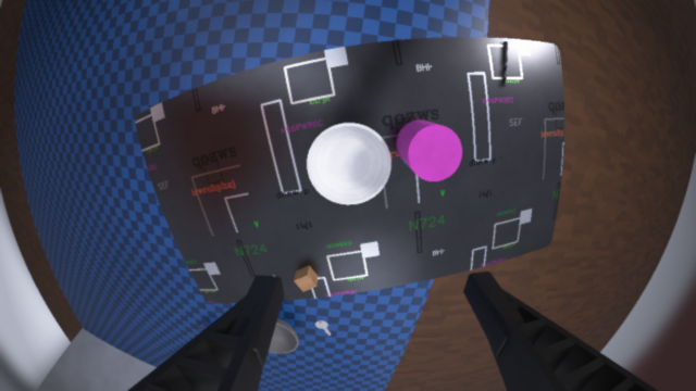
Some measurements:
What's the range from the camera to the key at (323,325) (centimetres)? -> 39.6
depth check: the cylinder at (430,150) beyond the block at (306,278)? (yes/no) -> No.
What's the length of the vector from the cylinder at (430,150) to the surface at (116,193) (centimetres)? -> 47.0
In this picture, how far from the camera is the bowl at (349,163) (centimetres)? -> 29.8
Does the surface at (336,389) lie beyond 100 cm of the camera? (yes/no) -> No.
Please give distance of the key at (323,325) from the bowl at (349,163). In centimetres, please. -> 27.6
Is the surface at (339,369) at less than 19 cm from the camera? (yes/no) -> No.
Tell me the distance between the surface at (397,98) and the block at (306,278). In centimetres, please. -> 25.5
